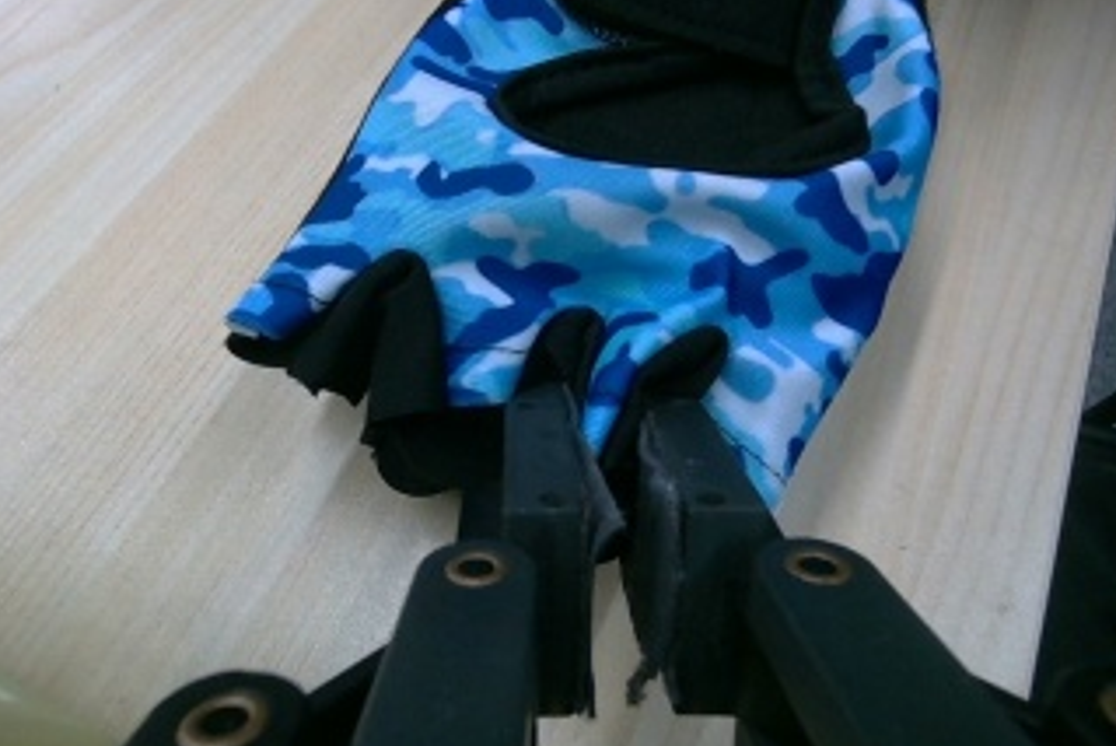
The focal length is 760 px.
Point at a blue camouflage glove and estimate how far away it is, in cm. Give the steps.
Location: (627, 176)
Opposite edges: (305, 222), (906, 240)
Apparent span = sqrt((906 - 305)^2 + (240 - 222)^2) = 601 px
Real span: about 8.3 cm
Distance = focal length * real span / apparent span = 760 * 8.3 / 601 = 10.5 cm
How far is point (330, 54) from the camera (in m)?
0.19
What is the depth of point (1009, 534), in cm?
12.0
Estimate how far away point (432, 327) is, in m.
0.09
